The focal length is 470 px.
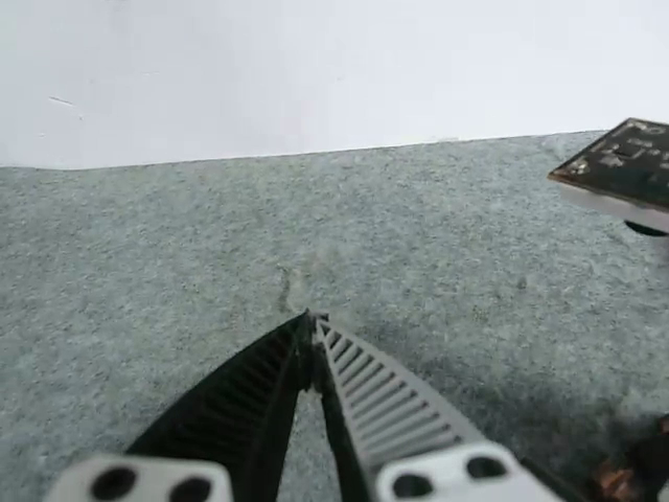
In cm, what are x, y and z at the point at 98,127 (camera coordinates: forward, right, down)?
(47.1, -23.5, -12.4)

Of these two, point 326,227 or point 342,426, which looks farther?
point 326,227

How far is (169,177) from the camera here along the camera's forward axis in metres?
0.452

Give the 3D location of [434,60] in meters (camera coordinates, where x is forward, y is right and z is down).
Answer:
(0.402, 0.084, -0.163)

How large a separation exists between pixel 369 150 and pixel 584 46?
19.4 centimetres

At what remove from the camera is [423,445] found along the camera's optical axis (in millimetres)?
81

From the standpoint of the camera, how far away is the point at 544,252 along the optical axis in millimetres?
303

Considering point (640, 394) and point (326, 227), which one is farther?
point (326, 227)

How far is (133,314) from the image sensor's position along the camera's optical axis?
0.306 m

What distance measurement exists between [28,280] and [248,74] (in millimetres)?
245

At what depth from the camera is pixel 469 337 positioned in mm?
256

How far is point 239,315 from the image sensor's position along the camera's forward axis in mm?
292

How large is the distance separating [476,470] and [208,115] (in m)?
0.435

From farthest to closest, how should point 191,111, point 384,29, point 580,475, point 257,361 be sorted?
1. point 191,111
2. point 384,29
3. point 580,475
4. point 257,361

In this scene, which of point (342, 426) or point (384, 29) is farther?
point (384, 29)

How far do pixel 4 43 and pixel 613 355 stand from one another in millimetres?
538

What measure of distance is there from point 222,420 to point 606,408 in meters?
0.196

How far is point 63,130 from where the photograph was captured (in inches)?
18.79

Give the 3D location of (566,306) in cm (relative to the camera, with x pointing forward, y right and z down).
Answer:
(26.5, 12.9, 3.1)

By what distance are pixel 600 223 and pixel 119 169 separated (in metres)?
0.433

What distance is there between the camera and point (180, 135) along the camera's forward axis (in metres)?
0.467

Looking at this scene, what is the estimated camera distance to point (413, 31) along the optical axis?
1.279ft

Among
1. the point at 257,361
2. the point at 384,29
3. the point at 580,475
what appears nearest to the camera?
the point at 257,361
